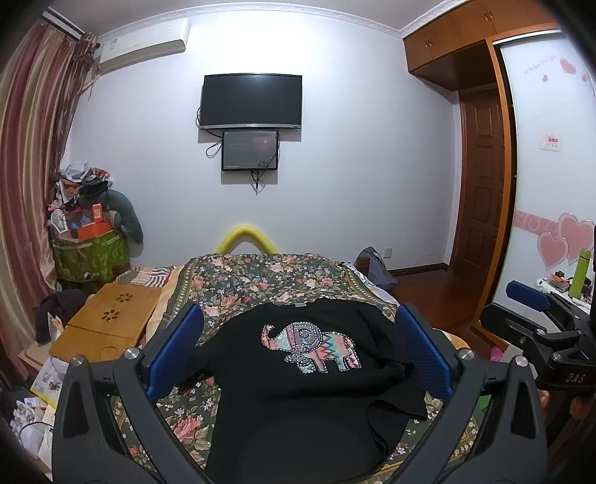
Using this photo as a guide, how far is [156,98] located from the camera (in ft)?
4.206

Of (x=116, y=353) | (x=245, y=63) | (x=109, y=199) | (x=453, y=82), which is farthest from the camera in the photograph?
(x=453, y=82)

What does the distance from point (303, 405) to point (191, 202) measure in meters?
1.628

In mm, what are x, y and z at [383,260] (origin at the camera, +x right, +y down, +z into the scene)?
(810, 195, 2093)

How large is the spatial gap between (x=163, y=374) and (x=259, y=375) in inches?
13.29

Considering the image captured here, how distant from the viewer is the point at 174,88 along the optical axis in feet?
4.245

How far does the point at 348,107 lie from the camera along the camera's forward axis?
5.310ft

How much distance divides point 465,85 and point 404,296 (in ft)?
7.415

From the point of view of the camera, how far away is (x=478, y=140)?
1616mm

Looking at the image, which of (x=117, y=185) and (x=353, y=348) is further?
(x=117, y=185)

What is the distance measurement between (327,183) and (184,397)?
168.7 centimetres

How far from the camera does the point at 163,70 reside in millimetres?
1215

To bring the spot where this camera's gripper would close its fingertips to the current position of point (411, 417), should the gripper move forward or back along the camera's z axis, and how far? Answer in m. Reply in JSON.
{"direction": "forward", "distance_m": 0.138}

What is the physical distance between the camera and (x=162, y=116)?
1344 mm

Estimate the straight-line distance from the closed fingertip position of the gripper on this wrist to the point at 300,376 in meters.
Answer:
0.305

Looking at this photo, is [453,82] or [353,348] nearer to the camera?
[353,348]

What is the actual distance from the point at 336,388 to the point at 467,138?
2596 mm

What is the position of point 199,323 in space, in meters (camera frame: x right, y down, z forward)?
(-0.053, 0.045, 0.109)

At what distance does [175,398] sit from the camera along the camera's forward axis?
0.328 metres

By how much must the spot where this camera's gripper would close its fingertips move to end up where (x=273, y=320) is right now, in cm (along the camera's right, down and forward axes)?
(-6.3, 16.4, 40.8)

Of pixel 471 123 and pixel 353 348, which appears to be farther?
pixel 471 123

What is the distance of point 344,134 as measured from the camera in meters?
1.681

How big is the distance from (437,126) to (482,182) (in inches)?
29.06

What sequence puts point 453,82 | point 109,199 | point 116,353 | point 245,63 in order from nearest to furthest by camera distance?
point 116,353, point 109,199, point 245,63, point 453,82

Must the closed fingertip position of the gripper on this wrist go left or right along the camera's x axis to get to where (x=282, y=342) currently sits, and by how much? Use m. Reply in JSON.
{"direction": "left", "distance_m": 0.036}

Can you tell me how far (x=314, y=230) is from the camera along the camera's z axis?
1859 mm

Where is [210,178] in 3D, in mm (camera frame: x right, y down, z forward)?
(-658, -461, 1572)
